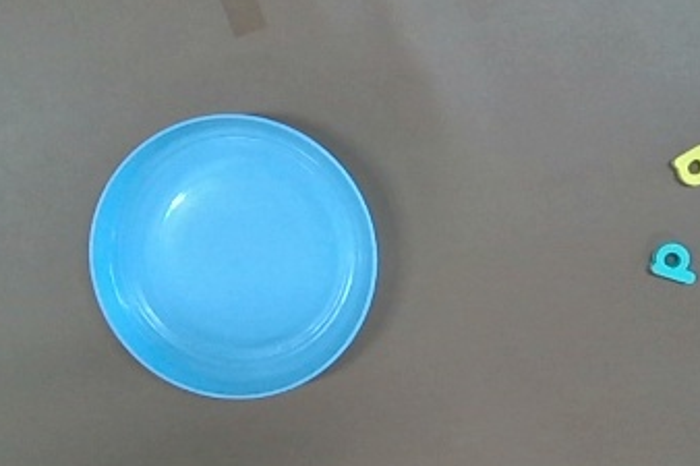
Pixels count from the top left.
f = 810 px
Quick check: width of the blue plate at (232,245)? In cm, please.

19.7

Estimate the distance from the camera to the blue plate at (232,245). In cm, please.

56.8

